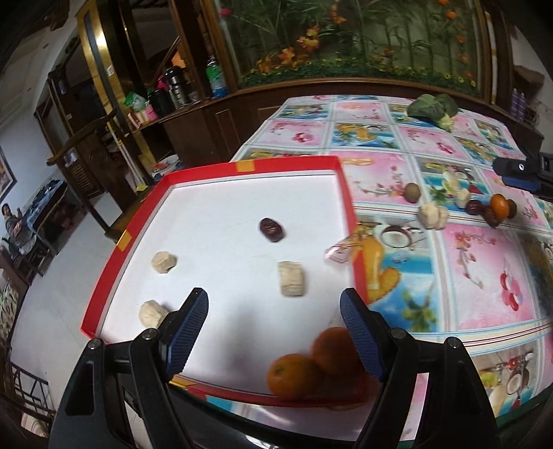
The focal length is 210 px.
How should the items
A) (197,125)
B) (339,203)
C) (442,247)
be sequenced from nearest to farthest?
(442,247) → (339,203) → (197,125)

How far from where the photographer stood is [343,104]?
481mm

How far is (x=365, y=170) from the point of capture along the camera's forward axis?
10.75 inches

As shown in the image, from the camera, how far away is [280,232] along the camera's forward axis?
0.657 feet

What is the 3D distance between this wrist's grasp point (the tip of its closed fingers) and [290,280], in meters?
0.025

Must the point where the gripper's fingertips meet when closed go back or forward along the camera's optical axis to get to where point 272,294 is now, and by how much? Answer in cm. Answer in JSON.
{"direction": "forward", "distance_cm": 3.9}

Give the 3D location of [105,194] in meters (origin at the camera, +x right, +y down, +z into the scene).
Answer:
(-2.734, -0.627, 2.609)

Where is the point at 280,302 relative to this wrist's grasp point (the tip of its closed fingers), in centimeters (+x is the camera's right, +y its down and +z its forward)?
(0.5, 2.0, 3.3)

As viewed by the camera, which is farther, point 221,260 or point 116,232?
point 116,232

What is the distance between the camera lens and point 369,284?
16.5 cm

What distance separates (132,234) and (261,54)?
140.4cm

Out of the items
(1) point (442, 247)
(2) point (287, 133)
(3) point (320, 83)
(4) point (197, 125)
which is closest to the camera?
(1) point (442, 247)

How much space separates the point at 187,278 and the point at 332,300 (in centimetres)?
13.5

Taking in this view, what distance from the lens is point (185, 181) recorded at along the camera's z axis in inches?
11.94

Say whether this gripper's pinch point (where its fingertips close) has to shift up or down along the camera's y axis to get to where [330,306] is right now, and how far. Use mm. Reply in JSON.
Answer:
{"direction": "down", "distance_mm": 22}

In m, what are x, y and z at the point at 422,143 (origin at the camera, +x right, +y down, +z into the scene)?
(0.278, -0.168, 0.302)

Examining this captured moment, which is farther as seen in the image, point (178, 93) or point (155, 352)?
point (178, 93)

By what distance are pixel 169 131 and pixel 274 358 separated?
1.708 meters

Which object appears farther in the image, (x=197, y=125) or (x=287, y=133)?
(x=197, y=125)

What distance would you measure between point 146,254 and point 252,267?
13.8 centimetres

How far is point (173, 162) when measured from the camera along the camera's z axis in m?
1.601

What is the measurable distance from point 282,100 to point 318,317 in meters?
1.361

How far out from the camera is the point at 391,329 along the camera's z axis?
0.234 ft

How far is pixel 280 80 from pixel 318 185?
1243 millimetres

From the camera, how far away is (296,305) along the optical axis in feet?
0.526

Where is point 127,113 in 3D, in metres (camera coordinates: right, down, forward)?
(-1.330, -1.090, 1.350)

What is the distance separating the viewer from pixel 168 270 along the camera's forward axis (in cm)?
20.1
